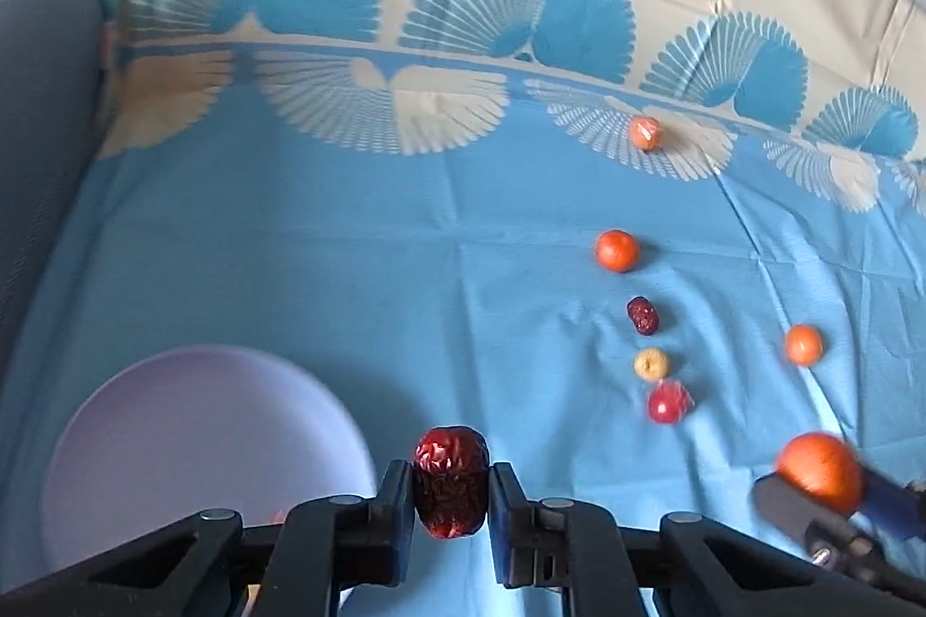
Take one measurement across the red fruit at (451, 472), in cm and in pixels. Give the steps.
Real size ≈ 2.8 cm
Opposite edges: (451, 426), (451, 537)
Size in pixels = 537 - 426 = 111 px
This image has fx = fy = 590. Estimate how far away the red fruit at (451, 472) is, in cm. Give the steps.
Depth = focal length * real size / size in pixels = 590 * 2.8 / 111 = 14.9 cm
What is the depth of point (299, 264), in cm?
42.7
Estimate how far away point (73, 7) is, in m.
0.394
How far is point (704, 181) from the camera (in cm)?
58.3
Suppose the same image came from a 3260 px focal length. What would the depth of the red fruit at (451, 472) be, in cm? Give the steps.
Depth = focal length * real size / size in pixels = 3260 * 2.8 / 111 = 82.2 cm
